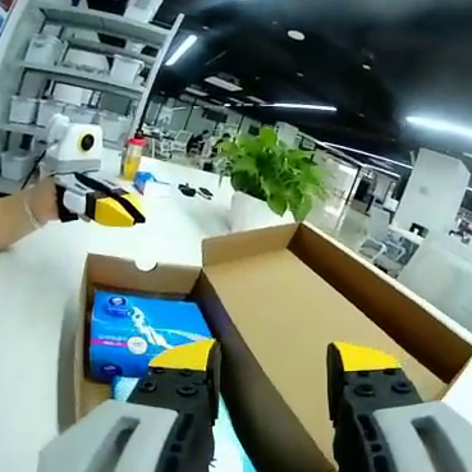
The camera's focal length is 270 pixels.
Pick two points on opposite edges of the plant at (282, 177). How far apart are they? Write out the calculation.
True size ≈ 31.6 cm
Endpoints: (227, 142), (314, 197)
Size in pixels = sqrt((314 - 227)^2 + (197 - 142)^2) = 103 px
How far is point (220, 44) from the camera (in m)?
3.701
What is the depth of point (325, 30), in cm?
246.3
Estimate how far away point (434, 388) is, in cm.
17.0
